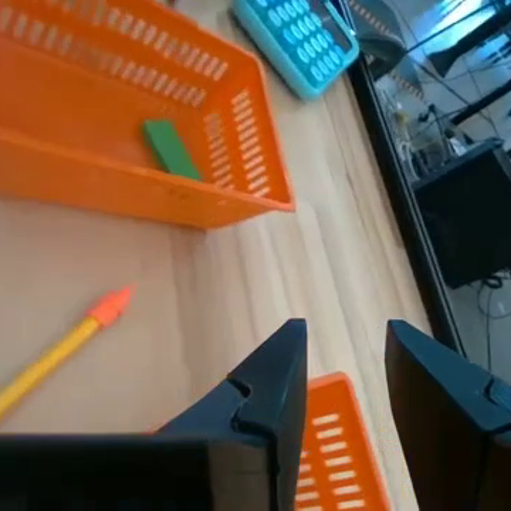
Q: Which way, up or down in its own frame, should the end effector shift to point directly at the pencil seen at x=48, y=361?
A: Down
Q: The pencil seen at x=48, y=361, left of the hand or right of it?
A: Left
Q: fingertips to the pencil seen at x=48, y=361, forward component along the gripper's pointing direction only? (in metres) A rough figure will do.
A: 0.06 metres
